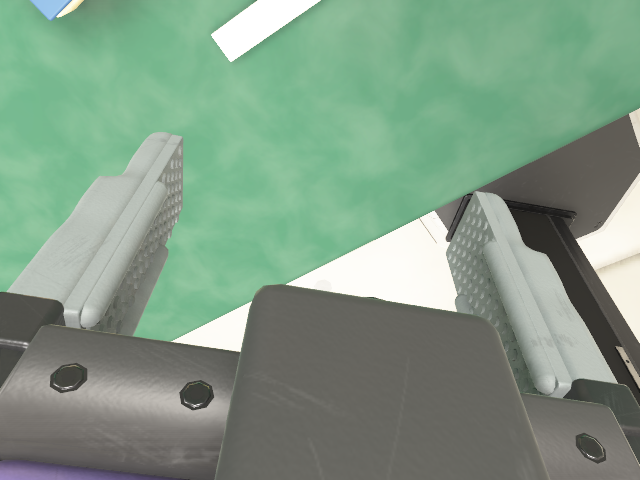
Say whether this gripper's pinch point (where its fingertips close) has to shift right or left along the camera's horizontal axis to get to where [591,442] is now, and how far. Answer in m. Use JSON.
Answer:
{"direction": "right", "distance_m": 0.041}

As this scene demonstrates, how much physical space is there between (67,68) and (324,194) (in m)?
0.218

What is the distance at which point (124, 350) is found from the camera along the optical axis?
7.0 centimetres

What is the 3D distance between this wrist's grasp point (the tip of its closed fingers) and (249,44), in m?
0.213

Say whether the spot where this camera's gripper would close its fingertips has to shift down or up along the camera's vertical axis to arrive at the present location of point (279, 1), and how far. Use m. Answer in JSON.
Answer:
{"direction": "up", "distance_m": 0.143}

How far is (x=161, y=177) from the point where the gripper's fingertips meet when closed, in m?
0.055

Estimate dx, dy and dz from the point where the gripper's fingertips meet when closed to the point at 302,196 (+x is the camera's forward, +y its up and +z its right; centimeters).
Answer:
(24.7, 2.4, -1.7)

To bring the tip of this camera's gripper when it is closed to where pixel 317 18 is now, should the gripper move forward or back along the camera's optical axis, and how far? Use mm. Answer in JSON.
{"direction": "forward", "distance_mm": 157}

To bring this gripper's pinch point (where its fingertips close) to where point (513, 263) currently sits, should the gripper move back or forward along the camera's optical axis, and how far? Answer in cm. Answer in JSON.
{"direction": "back", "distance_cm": 3.3}

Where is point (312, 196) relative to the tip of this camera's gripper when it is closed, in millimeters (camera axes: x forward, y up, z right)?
(247, 24, -8)

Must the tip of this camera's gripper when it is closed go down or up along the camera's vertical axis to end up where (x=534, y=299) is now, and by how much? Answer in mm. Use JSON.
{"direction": "down", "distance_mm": 29}

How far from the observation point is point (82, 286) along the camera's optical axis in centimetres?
9.1

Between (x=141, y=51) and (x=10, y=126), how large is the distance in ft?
0.447

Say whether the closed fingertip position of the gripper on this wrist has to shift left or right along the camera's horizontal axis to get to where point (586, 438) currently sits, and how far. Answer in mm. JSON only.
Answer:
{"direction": "right", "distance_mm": 40}

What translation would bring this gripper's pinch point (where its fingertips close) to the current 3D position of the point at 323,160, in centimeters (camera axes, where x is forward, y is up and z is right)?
(22.4, 5.2, 0.1)

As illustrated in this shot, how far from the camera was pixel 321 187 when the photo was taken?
39.8 cm

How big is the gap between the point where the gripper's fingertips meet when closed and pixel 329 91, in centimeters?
21.1

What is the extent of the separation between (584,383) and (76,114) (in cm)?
38.9

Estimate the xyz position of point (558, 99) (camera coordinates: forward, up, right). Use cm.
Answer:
(34.2, 10.3, 17.6)

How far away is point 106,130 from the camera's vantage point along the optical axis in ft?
1.226
